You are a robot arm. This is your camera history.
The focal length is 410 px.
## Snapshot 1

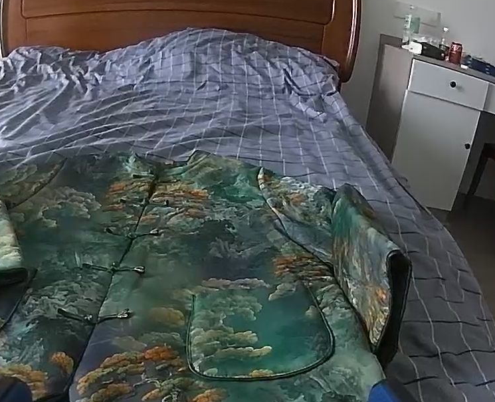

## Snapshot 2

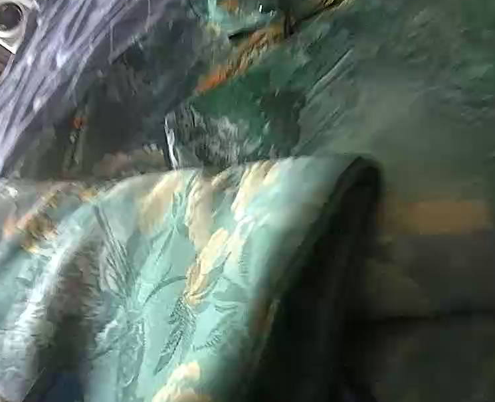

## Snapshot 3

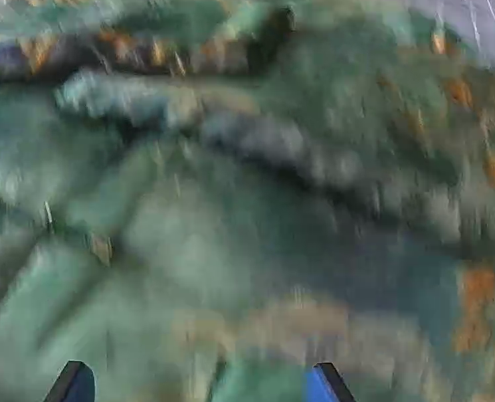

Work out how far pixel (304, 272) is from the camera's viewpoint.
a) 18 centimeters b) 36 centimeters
a
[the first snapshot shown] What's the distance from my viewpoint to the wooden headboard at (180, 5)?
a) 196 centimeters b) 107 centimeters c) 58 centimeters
a
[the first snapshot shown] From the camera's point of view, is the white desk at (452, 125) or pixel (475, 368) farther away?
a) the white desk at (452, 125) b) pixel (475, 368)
a
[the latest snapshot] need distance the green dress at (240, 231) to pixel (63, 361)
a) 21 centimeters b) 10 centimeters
b
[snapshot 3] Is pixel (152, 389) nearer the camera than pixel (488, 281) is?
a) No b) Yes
b
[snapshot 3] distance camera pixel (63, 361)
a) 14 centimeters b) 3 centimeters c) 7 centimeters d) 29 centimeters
a
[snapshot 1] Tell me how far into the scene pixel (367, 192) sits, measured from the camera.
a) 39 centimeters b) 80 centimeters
b
